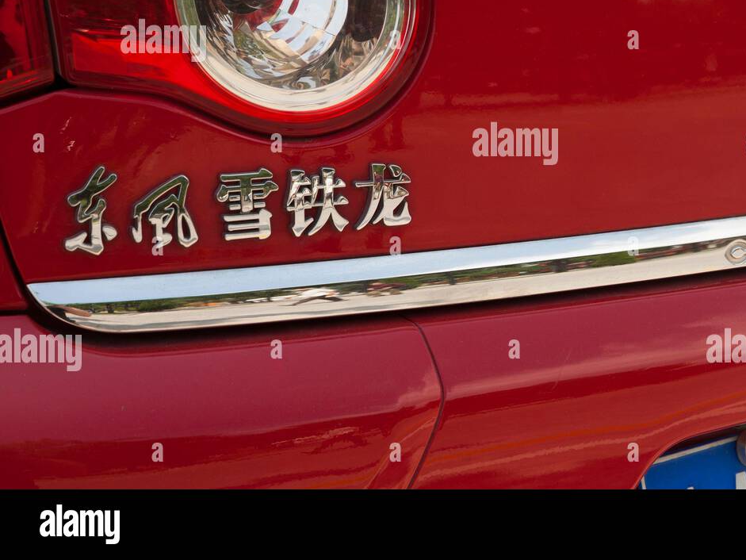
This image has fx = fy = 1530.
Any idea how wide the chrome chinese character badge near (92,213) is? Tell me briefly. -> About 2.0 cm, judging by the image.
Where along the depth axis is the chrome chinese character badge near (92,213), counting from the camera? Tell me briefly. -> Estimated at 60.7 cm.
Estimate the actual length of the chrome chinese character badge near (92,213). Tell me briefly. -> Best guess, 3.4 cm.
